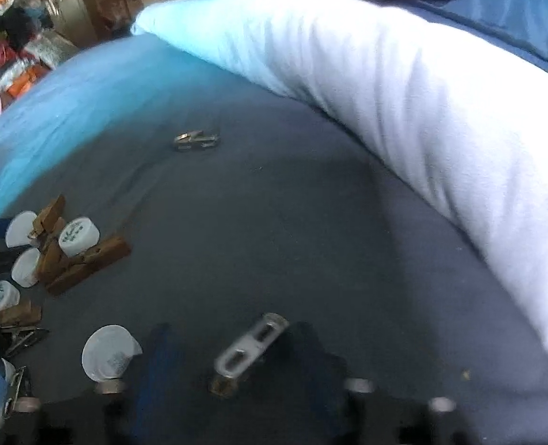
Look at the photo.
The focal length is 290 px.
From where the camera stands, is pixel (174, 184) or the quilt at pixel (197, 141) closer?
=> Pixel (174, 184).
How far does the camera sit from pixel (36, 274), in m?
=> 0.140 m.
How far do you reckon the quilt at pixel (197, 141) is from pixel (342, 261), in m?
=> 0.154 m.
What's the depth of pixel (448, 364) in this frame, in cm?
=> 9.8 cm.
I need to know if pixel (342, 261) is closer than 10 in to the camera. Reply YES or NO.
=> YES.
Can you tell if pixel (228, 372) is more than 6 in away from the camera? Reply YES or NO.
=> NO.
